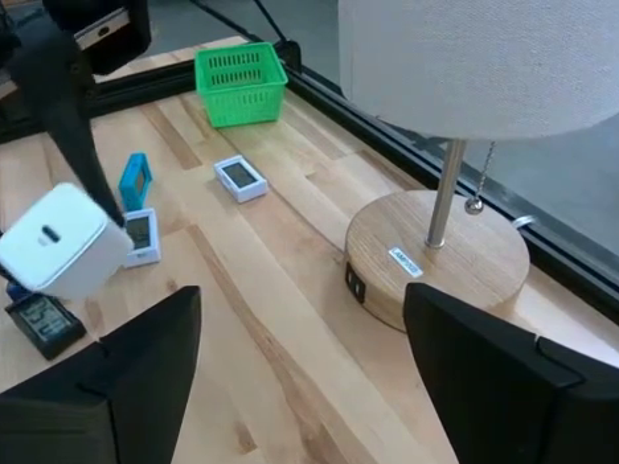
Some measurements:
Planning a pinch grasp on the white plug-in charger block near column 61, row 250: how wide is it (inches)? 1.5 inches
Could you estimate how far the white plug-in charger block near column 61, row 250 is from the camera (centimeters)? 15.9 centimeters
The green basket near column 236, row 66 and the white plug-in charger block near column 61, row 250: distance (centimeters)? 54.9 centimeters
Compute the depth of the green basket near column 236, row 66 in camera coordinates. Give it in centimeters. 64.2 centimeters
